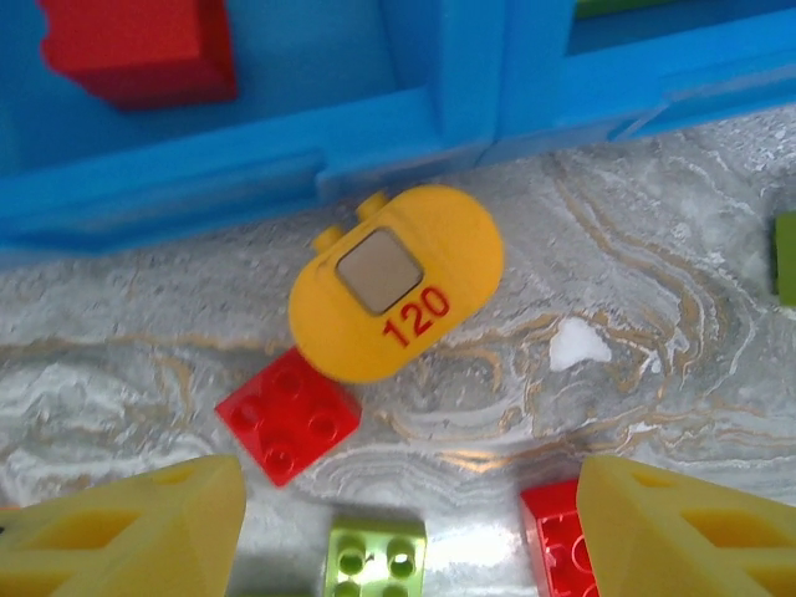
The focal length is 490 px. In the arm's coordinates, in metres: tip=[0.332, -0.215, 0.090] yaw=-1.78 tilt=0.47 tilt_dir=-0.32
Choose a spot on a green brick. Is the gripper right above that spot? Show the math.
Green brick: pixel (372, 560)
Where the gripper would land: (399, 407)
Gap right in the image ≈ -0.009 m
Gap up in the image ≈ -0.048 m
Image right, in the arm's axes = (cos(yaw), sin(yaw)) = (cos(-1.78), sin(-1.78)) = (-0.208, -0.978)
Image up, in the arm's axes = (-sin(yaw), cos(yaw)) = (0.978, -0.208)
Move = gap right × image right + gap up × image up = -0.009 × (-0.208, -0.978) + (-0.048) × (0.978, -0.208) = (-0.045, 0.019) m
New position = tip + move = (0.332, -0.215) + (-0.045, 0.019) = (0.287, -0.196) m
Distance to move = √((-0.045)² + 0.019²) = 0.049 m
Lined up (within 0.02 m)? 0.049 ≥ 0.02, so no
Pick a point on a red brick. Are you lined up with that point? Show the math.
Red brick: pixel (556, 545)
Where the gripper would land: (399, 407)
Gap right in the image ≈ 0.046 m
Gap up in the image ≈ -0.038 m
Image right, in the arm's axes = (cos(yaw), sin(yaw)) = (cos(-1.78), sin(-1.78)) = (-0.208, -0.978)
Image up, in the arm's axes = (-sin(yaw), cos(yaw)) = (0.978, -0.208)
Move = gap right × image right + gap up × image up = 0.046 × (-0.208, -0.978) + (-0.038) × (0.978, -0.208) = (-0.047, -0.037) m
New position = tip + move = (0.332, -0.215) + (-0.047, -0.037) = (0.285, -0.252) m
Distance to move = √((-0.047)² + (-0.037)²) = 0.060 m
Lined up (within 0.02 m)? 0.060 ≥ 0.02, so no
